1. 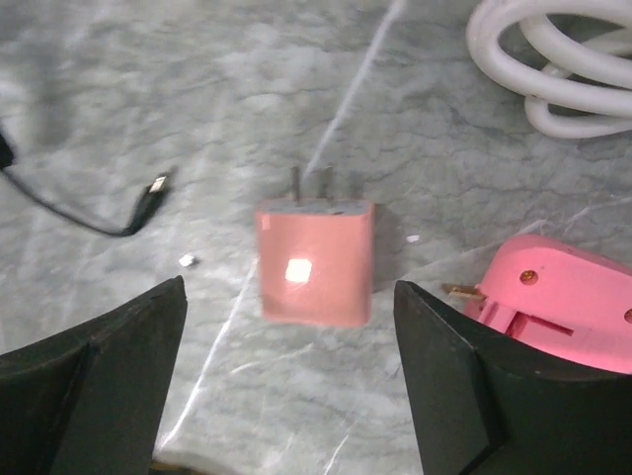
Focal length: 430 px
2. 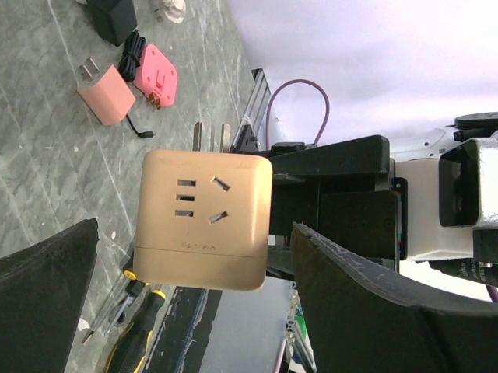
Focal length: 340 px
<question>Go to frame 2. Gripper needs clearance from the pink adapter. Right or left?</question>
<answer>right</answer>
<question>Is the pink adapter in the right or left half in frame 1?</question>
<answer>right</answer>
